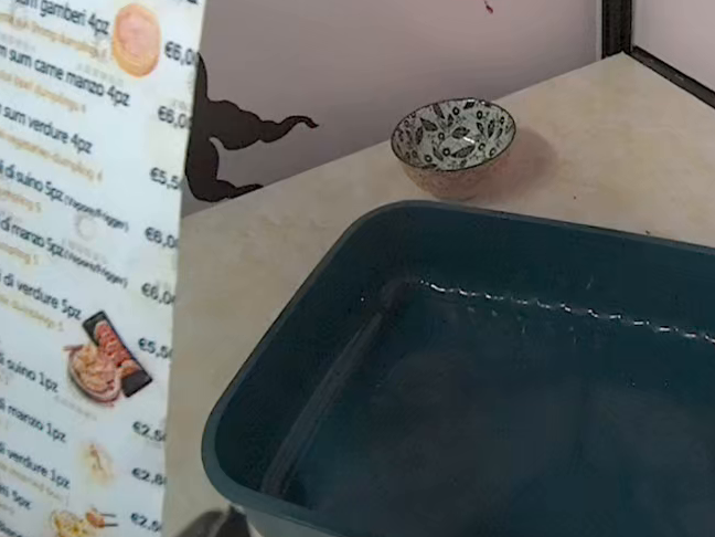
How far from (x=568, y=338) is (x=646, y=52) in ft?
1.544

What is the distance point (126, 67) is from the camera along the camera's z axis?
16.7 centimetres

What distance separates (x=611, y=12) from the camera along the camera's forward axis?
84.9 cm

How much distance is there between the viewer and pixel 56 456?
8.24 inches

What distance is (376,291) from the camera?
606 mm

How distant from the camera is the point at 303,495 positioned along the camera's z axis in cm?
51.8

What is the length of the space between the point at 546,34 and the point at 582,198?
270 mm

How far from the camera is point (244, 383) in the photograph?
0.502 metres

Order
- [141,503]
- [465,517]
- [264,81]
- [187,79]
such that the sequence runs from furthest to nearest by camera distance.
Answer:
[264,81], [465,517], [141,503], [187,79]

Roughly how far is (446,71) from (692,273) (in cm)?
42.8

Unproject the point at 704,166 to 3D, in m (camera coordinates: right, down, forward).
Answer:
(0.342, -0.090, 0.674)

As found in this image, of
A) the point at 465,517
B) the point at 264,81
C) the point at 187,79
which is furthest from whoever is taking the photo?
the point at 264,81

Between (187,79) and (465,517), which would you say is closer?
(187,79)

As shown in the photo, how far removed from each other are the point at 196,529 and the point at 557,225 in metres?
0.472

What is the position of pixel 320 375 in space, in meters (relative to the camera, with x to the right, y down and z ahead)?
(-0.018, 0.065, 0.562)

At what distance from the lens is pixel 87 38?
17.1cm

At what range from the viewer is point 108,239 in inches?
7.18

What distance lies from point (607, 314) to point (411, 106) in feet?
1.271

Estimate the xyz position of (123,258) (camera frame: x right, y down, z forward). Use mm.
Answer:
(-47, -4, 181)

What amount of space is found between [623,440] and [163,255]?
39.5cm

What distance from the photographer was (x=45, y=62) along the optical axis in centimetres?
18.0

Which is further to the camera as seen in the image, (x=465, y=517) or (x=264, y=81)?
(x=264, y=81)

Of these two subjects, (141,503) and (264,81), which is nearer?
(141,503)
